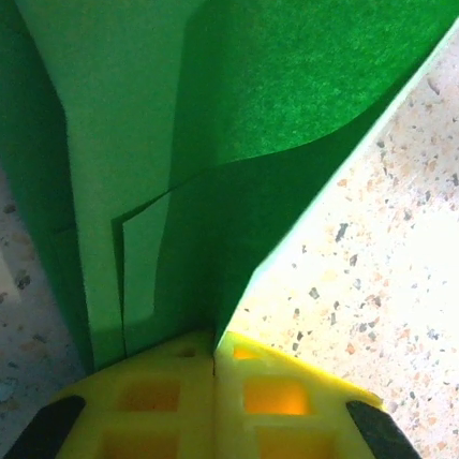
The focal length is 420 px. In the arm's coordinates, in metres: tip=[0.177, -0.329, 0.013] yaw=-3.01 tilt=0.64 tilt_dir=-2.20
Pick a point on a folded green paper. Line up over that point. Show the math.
Folded green paper: pixel (187, 106)
Going straight down, the gripper lands at: (213, 355)
Offset right in the image ≈ -0.007 m
Offset up in the image ≈ 0.053 m
Image right, in the arm's axes = (cos(yaw), sin(yaw)) = (cos(-3.01), sin(-3.01)) = (-0.991, -0.131)
Image up, in the arm's axes = (-sin(yaw), cos(yaw)) = (0.131, -0.991)
Move = offset right × image right + offset up × image up = -0.007 × (-0.991, -0.131) + 0.053 × (0.131, -0.991) = (0.014, -0.052) m
Target = tip + move = (0.177, -0.329) + (0.014, -0.052) = (0.191, -0.381) m
Length of the move = √(0.014² + (-0.052)²) = 0.054 m
Lined up already (within 0.02 m)? 0.054 ≥ 0.02, so no
